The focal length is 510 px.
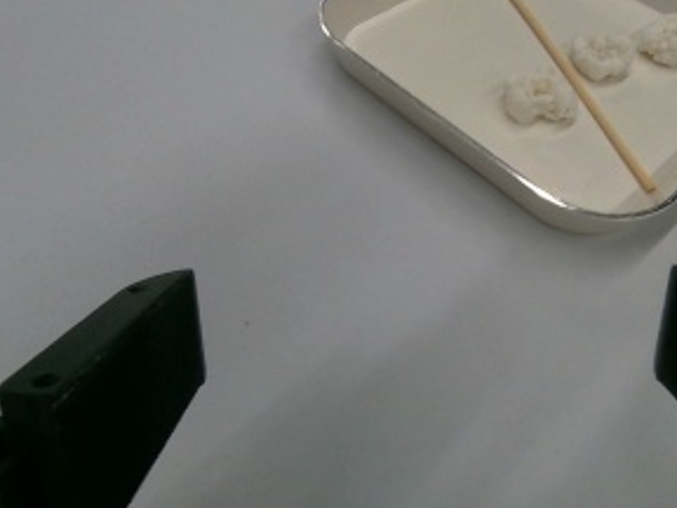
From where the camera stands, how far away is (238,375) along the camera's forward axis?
0.141 meters

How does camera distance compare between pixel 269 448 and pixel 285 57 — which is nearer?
pixel 269 448

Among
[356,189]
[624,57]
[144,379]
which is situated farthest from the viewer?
[624,57]

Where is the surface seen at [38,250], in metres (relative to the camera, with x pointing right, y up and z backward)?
(-0.092, 0.001, -0.164)

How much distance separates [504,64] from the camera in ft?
0.676

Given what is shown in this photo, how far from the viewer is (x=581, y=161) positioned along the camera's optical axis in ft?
0.583

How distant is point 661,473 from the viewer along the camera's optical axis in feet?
0.404

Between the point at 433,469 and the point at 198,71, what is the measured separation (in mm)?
171

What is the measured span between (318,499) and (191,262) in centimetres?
7.9

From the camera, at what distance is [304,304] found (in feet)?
0.498

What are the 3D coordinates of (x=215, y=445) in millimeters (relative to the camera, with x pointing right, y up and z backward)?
(-31, -49, -131)

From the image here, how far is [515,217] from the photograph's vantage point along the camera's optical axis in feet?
0.547

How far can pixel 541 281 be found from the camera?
0.154 metres

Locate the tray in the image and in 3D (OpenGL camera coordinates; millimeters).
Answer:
[407,107], at (24, 51, -177)

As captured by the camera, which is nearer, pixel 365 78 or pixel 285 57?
pixel 365 78

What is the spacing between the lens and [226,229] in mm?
167

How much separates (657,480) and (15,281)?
18.7 centimetres
